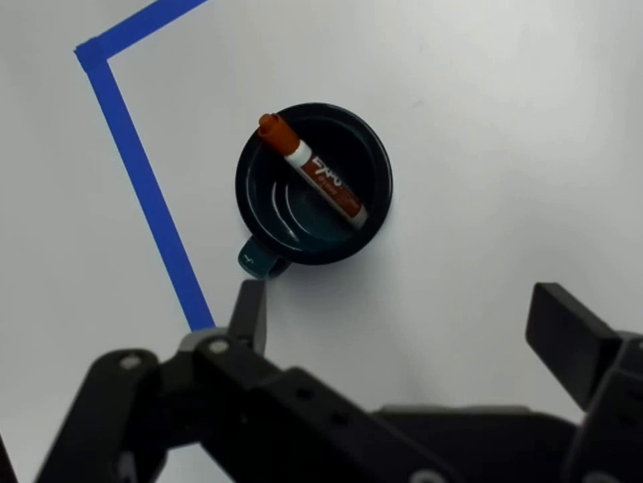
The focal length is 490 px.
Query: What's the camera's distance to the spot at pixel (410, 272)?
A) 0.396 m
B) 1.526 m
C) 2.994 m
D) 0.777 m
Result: A
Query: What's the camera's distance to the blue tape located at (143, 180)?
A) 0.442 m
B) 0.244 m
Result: A
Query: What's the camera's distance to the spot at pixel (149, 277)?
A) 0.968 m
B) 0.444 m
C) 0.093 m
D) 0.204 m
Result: B
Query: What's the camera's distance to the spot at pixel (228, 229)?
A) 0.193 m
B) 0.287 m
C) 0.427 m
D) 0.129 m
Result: C
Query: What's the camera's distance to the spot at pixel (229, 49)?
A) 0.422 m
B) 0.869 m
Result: A
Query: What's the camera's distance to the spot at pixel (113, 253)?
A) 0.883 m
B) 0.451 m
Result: B
